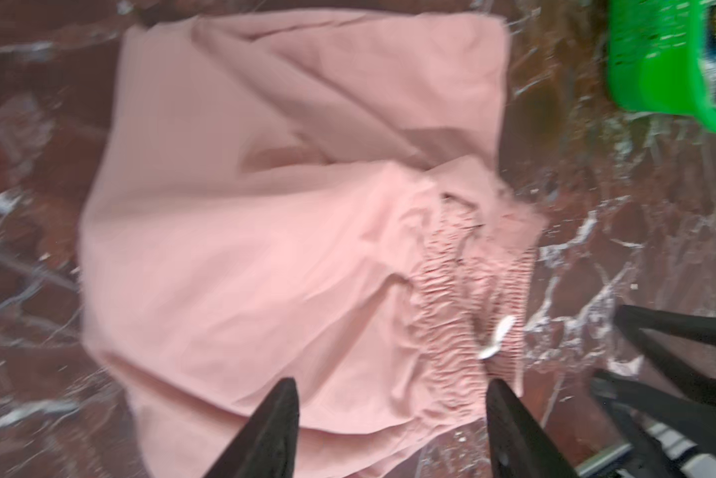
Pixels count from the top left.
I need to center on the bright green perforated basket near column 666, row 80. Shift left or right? Right
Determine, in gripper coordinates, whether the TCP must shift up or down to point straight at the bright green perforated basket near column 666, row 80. Up
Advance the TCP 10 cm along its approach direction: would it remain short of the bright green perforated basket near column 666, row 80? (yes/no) Yes
